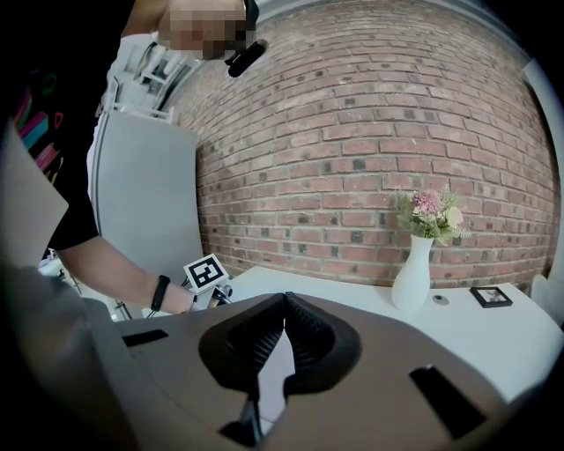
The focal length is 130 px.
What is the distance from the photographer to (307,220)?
490mm

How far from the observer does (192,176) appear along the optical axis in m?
0.65

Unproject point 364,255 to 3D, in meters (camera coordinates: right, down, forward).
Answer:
(0.277, 0.096, 0.415)

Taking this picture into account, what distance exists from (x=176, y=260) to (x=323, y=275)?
741 mm

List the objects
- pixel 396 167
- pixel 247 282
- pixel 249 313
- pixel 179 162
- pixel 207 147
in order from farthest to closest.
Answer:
pixel 207 147
pixel 179 162
pixel 247 282
pixel 396 167
pixel 249 313

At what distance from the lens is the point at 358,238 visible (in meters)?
0.42

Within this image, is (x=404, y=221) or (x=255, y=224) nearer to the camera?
(x=404, y=221)

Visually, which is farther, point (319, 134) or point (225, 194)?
point (225, 194)

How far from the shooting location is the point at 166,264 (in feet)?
1.77

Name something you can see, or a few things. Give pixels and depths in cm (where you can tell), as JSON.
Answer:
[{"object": "brick wall", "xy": [353, 131], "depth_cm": 36.2}, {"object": "vase", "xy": [412, 273]}]

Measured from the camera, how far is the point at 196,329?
46mm

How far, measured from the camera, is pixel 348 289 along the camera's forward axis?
1.369 feet

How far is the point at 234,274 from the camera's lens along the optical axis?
2.425 ft

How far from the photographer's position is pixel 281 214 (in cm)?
53.3

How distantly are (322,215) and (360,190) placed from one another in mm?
153

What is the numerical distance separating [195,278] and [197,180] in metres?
0.82

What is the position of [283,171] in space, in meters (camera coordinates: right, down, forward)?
(-0.004, -0.220, 0.498)

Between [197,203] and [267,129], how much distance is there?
66.0cm
